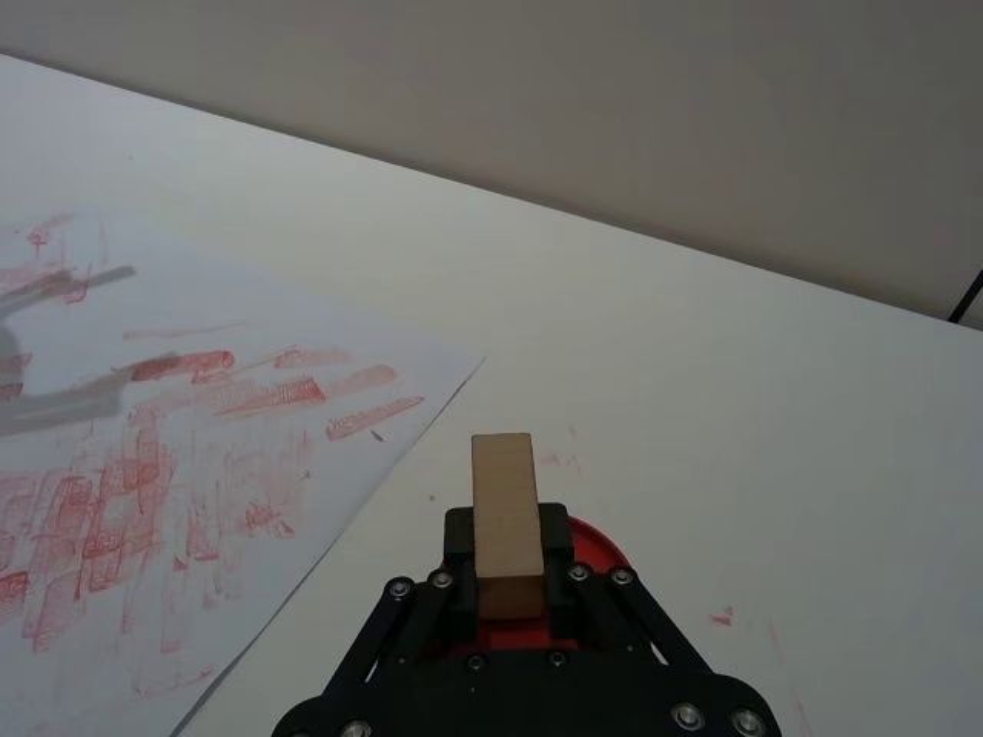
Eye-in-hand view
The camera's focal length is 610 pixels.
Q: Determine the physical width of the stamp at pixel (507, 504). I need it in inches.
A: 0.7
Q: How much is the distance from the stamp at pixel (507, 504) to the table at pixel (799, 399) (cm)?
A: 17.6
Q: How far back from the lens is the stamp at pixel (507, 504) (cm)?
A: 16.0
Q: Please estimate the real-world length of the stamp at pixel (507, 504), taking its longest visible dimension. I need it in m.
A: 0.050
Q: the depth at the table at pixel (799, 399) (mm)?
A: 271
